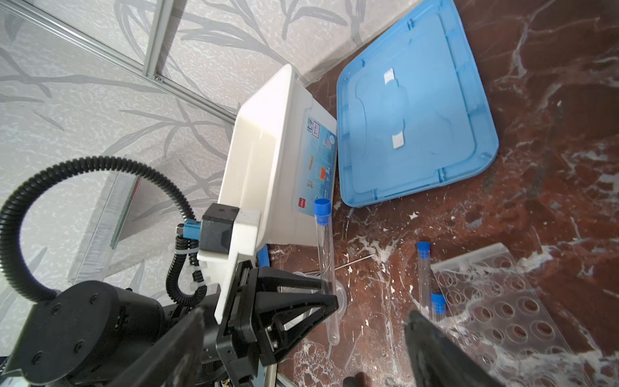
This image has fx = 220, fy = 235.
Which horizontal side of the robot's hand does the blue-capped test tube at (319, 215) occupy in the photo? right
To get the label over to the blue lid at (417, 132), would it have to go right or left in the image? right
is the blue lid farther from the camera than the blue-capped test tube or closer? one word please farther
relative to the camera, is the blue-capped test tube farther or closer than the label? closer
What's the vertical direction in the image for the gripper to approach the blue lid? up
